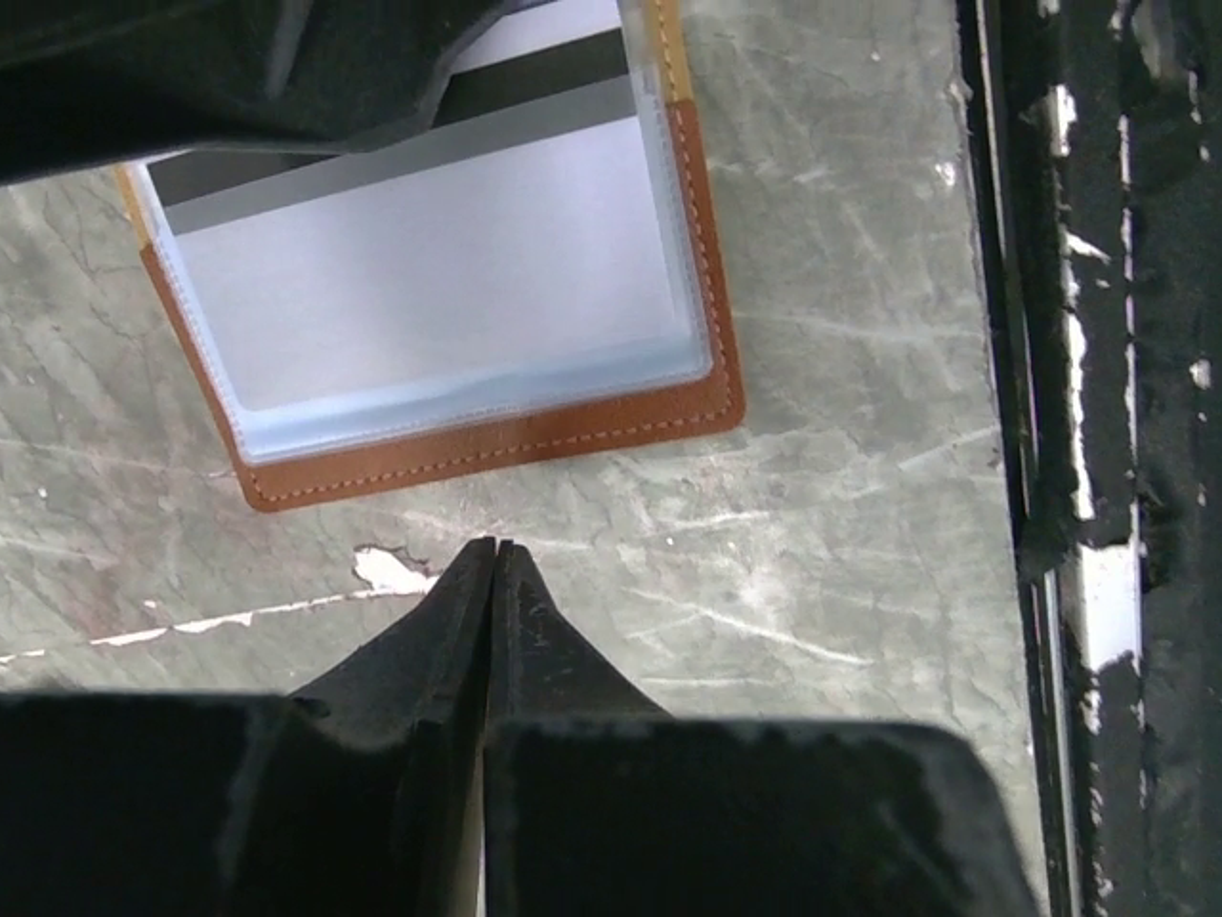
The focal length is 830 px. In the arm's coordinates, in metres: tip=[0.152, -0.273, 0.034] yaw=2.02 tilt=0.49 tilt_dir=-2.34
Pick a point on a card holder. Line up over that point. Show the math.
Card holder: at (447, 306)
Spot straight below the gripper: (526, 497)
Offset right in the image: about -0.013 m
Offset up in the image: about 0.042 m
Image right, in the arm's axes = (cos(yaw), sin(yaw)) = (cos(2.02), sin(2.02)) = (-0.434, 0.901)
Image up, in the arm's axes = (-sin(yaw), cos(yaw)) = (-0.901, -0.434)
Move = offset right * image right + offset up * image up = -0.013 * (-0.434, 0.901) + 0.042 * (-0.901, -0.434) = (-0.032, -0.030) m
Goal = tip + move = (0.152, -0.273) + (-0.032, -0.030) = (0.120, -0.303) m
Distance to move = sqrt((-0.032)^2 + (-0.030)^2) = 0.044 m
Lined up to begin with (within 0.02 m)? 0.044 >= 0.02, so no
